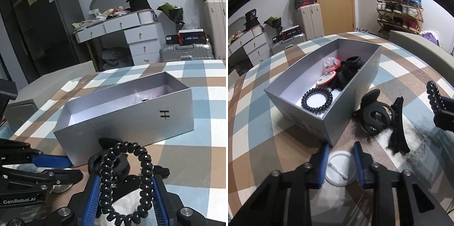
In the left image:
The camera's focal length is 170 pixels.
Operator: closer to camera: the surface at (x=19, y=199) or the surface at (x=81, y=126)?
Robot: the surface at (x=19, y=199)
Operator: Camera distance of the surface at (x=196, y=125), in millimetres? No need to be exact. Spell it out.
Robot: two hundred twenty-eight millimetres
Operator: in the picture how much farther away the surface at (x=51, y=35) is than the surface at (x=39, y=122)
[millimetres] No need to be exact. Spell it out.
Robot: one thousand five hundred fifty-seven millimetres
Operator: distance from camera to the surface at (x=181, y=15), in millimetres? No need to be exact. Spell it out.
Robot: one thousand five hundred forty-three millimetres
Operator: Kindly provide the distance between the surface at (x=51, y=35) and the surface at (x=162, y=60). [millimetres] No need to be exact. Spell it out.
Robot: one thousand four hundred ninety-two millimetres
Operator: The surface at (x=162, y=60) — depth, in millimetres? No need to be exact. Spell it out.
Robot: one thousand four hundred sixty-three millimetres
